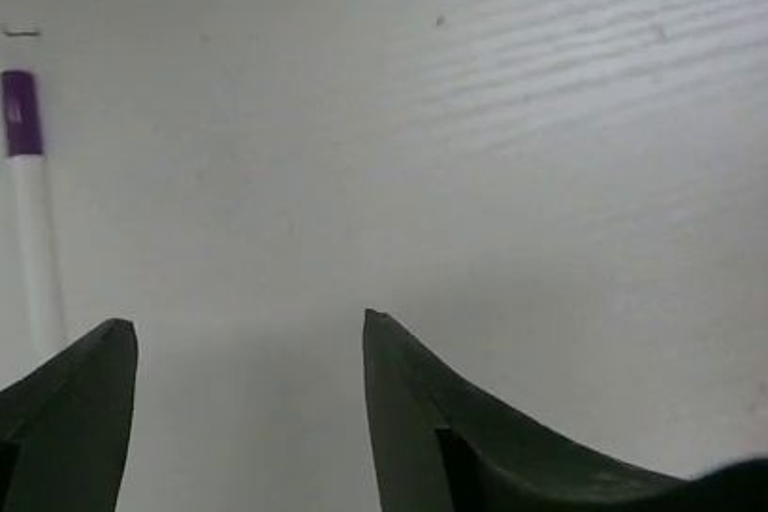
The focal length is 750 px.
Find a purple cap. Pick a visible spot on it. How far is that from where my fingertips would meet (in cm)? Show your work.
Where the fingertips would meet: at (248, 331), depth ≈ 14.9 cm
Purple cap: at (17, 83), depth ≈ 27.3 cm
Forward = object depth - fingertip depth = 27.3 - 14.9 = 12.4 cm
Right of the fingertips ≈ -8.9 cm
Down from the fingertips ≈ -7.5 cm
Straight-line distance = √(forward² + right² + down²) = √(12.4² + (-8.9)² + (-7.5)²) = 17.0 cm
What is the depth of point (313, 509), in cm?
24.7
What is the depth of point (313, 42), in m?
0.24
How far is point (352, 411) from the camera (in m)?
0.24
